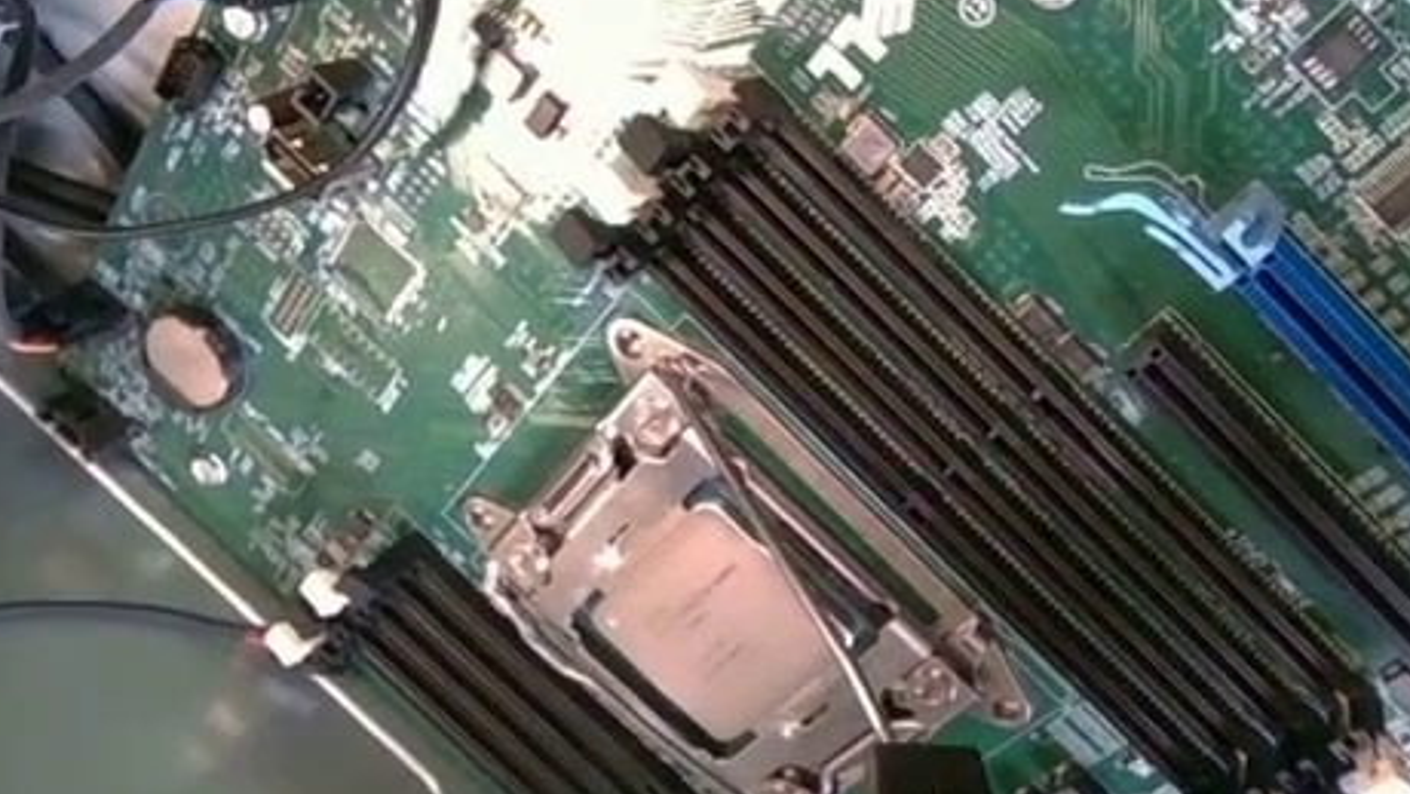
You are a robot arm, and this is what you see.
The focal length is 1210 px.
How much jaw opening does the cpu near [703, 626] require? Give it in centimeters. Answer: around 4.1 cm
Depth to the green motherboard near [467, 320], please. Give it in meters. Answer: around 0.227 m
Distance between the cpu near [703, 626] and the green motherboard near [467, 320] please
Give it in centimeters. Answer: around 7.3 cm
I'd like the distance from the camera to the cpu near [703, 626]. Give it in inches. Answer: around 9.0 in
